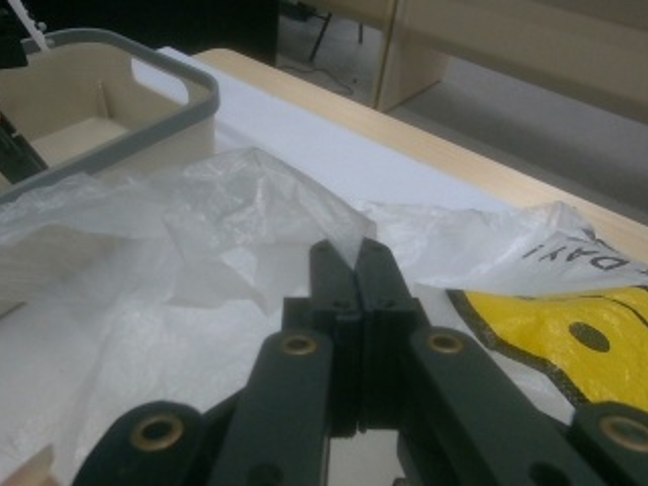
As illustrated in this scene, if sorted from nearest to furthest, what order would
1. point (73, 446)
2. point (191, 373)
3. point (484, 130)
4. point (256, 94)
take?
1. point (73, 446)
2. point (191, 373)
3. point (256, 94)
4. point (484, 130)

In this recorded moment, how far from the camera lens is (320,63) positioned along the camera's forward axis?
7.171ft

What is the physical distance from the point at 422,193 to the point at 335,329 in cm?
35.9

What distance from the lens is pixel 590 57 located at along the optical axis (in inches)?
52.88

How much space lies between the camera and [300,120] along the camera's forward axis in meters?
0.496

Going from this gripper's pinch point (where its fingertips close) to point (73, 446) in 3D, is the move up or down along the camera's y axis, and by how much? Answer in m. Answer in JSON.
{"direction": "down", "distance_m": 0.102}

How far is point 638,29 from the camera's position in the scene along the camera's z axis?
1242mm

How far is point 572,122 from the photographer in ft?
6.814

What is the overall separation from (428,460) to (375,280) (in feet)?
0.111

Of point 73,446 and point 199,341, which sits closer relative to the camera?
point 73,446

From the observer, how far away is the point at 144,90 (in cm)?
41.4

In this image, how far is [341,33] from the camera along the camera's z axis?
97.79 inches

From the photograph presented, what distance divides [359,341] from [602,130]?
2.406 m

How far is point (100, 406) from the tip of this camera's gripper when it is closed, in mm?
206

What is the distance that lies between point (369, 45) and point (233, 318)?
2.403 metres

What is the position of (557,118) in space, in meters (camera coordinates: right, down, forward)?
(1.094, -0.584, 2.096)

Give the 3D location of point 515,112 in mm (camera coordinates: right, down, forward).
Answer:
(898, -615, 2099)

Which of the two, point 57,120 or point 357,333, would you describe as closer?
point 357,333

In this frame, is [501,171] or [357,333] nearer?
[357,333]

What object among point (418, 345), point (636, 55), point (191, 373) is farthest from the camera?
point (636, 55)

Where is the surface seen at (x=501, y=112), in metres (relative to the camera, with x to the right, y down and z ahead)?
(0.827, -0.612, 2.087)

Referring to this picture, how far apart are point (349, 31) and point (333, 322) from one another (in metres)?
2.724

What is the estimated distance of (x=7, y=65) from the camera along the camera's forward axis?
29.3cm

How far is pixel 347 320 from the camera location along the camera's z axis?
7.7 cm

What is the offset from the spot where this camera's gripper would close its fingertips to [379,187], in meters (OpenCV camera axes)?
(0.048, -0.059, 0.307)

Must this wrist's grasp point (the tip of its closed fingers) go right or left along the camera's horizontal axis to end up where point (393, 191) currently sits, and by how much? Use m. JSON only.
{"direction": "right", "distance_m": 0.061}

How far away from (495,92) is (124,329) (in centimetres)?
232.9
